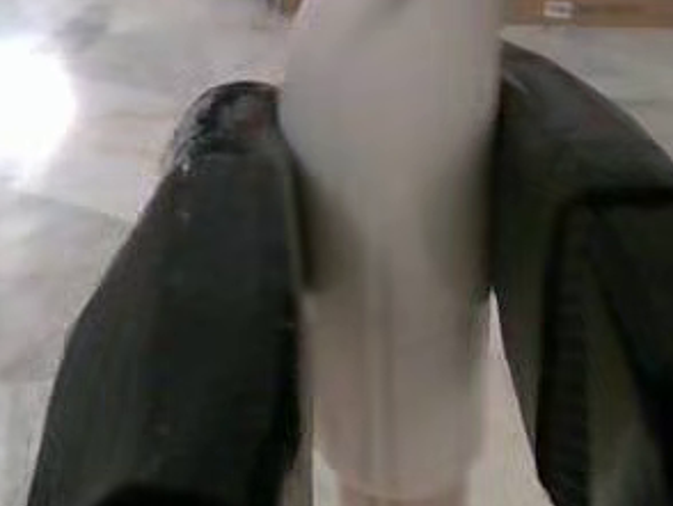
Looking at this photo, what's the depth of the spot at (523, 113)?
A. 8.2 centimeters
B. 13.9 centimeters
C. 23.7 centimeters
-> A
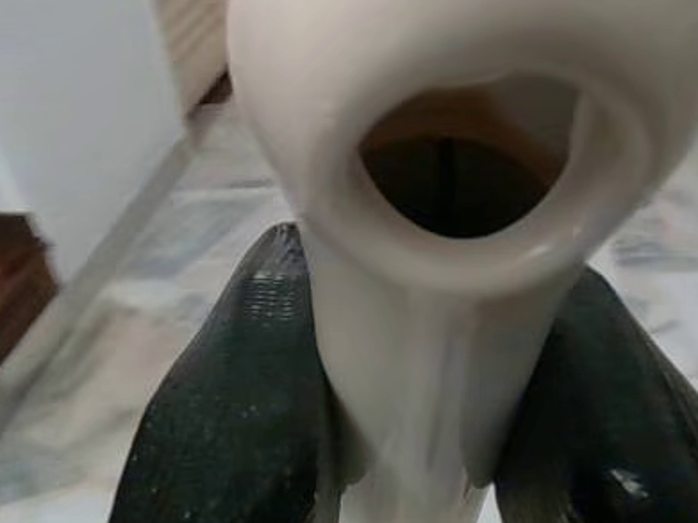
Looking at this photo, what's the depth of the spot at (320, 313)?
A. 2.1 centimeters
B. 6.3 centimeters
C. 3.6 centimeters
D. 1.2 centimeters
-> B
